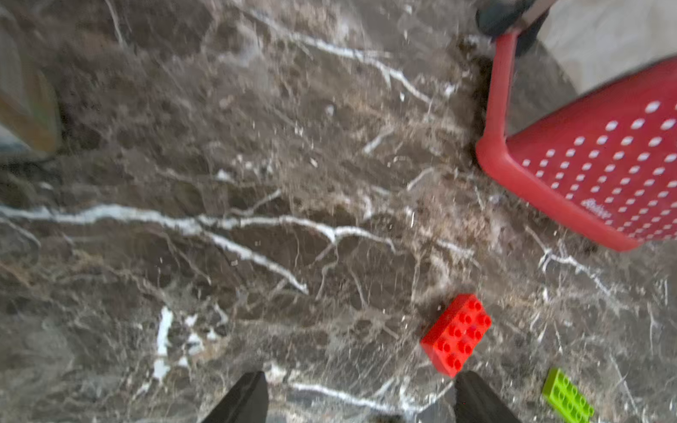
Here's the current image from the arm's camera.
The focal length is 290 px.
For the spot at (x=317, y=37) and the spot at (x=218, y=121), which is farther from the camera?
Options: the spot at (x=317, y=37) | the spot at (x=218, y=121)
the spot at (x=317, y=37)
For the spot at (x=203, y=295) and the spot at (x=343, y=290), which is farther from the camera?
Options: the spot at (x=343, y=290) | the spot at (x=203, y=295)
the spot at (x=343, y=290)
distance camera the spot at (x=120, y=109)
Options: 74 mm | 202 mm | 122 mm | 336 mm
202 mm
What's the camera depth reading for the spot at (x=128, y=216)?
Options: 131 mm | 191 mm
191 mm
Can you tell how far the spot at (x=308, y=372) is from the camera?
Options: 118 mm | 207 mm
207 mm
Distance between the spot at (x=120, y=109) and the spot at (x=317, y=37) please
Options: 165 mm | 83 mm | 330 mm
165 mm
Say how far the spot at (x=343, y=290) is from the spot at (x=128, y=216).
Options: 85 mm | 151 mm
151 mm
